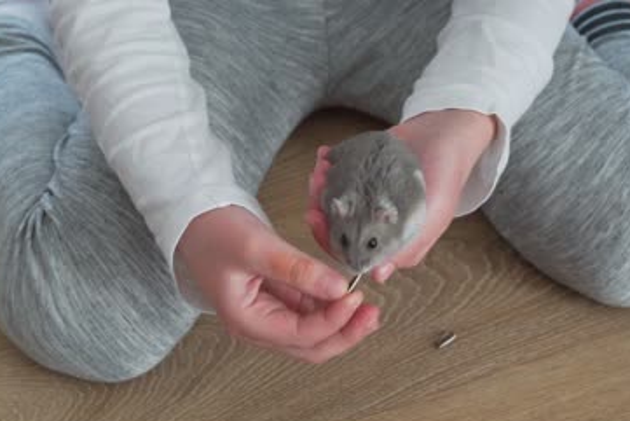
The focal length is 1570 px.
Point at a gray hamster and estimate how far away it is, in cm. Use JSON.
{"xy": [372, 200], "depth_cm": 82.5}
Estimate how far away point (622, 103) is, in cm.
108.0
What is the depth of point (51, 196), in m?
1.03
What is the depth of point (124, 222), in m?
1.01
